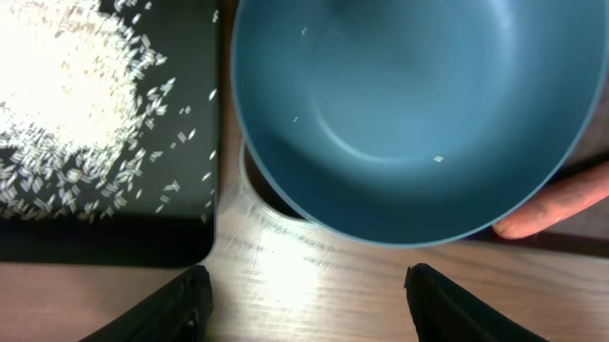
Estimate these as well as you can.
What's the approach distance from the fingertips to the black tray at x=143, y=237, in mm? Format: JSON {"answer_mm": 104}
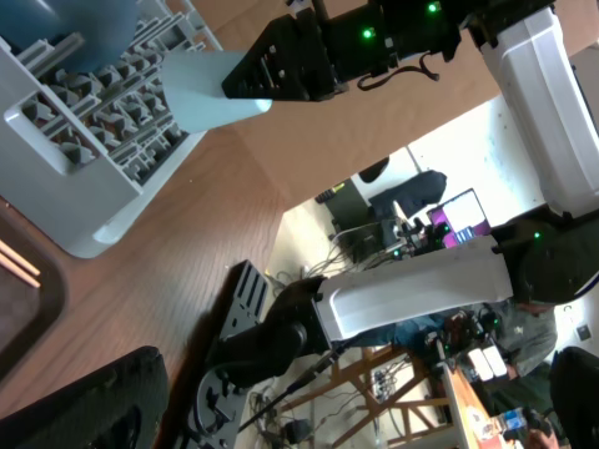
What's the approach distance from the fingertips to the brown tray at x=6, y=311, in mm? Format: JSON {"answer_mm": 176}
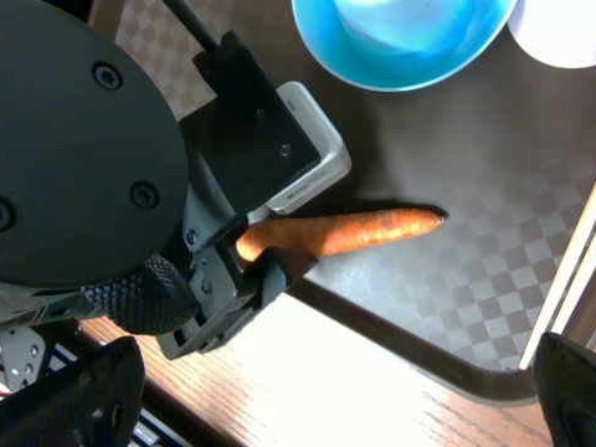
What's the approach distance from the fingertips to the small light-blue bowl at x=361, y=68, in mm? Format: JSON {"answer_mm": 173}
